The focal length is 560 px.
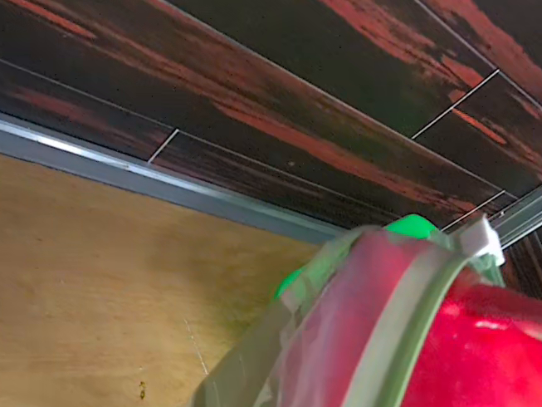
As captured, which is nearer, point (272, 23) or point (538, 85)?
point (272, 23)

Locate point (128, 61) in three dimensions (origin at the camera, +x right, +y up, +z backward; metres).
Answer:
(-0.107, 0.097, -0.470)

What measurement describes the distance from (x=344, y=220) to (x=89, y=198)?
0.352m

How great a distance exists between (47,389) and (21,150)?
19.1 cm

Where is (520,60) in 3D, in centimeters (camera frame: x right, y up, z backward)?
(24.7, 12.7, -56.7)

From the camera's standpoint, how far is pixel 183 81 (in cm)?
49.7

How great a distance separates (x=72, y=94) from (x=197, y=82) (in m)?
0.100

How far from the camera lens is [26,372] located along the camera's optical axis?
37.9 centimetres

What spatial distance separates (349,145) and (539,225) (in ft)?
1.191

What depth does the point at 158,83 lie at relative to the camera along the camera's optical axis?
494 mm

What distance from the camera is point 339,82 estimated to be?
0.538 m

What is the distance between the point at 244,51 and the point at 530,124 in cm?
36.8

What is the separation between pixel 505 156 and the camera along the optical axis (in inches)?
27.77

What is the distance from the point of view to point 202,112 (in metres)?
0.529

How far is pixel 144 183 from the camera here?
55.4cm

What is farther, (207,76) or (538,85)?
(538,85)

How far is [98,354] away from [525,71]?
479 mm

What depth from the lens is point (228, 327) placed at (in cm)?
51.5

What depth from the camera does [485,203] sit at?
2.598ft

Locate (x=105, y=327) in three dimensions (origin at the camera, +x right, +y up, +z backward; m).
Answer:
(-0.127, -0.093, -0.438)
